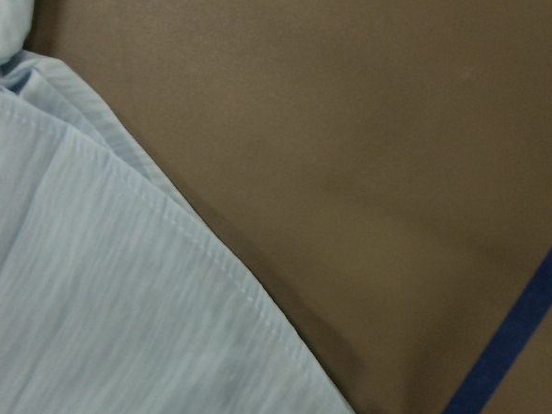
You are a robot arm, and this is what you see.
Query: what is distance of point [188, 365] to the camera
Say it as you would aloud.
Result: Sixteen centimetres
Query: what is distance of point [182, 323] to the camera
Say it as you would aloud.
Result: Seventeen centimetres
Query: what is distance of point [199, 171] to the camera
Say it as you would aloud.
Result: Seventeen centimetres
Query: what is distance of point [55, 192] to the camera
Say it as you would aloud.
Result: Eighteen centimetres
